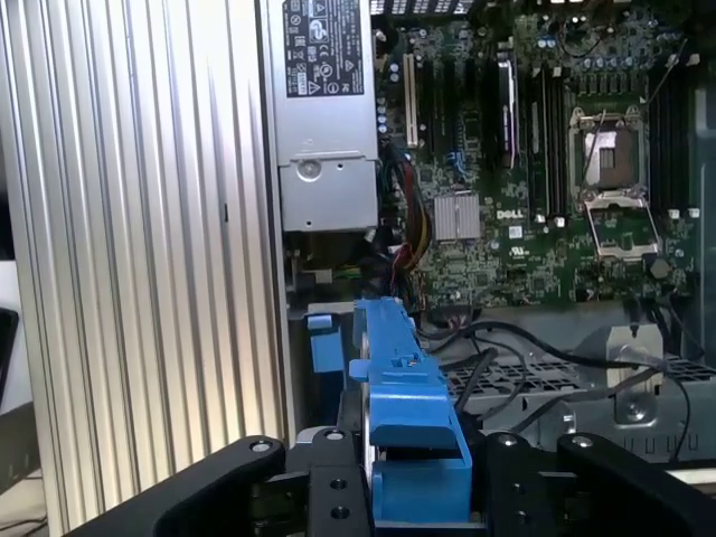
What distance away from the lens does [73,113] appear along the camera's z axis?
47.1 centimetres

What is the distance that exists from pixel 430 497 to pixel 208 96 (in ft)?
1.564

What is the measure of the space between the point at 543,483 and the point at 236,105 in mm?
476

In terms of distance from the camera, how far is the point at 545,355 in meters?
0.468

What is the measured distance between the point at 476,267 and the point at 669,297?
8.07 inches

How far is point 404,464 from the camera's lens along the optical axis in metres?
0.103

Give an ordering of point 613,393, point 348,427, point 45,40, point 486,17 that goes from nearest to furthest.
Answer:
point 348,427, point 613,393, point 486,17, point 45,40

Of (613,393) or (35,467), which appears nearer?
(613,393)

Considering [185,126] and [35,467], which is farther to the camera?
[35,467]

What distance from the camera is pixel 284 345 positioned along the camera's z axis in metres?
0.305

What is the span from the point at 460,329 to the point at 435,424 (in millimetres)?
373

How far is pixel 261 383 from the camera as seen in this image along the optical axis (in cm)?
49.3

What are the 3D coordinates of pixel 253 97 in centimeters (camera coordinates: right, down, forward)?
(-11.2, -19.0, 47.4)

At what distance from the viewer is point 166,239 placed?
1.579 ft

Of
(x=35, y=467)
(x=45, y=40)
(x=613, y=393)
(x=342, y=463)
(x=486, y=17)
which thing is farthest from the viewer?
(x=35, y=467)

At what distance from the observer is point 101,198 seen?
1.566 feet

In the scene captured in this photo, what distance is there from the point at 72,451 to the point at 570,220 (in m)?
0.585

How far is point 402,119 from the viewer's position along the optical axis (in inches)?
17.32

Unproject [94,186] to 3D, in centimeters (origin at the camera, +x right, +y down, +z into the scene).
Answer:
(-28.5, -9.6, 47.7)

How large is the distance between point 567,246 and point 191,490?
17.63 inches

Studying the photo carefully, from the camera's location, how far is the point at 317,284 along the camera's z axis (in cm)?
35.9

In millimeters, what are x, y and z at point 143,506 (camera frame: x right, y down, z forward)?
(-41, 45, 84)
